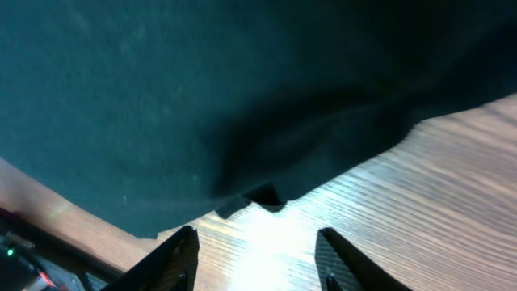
[INFO] the black cloth at (182, 102) alignment move from the tool axis: left by 4.2 centimeters, up by 3.1 centimeters
[INFO] the black cloth at (182, 102) approach depth from the gripper tips: 7.2 centimeters
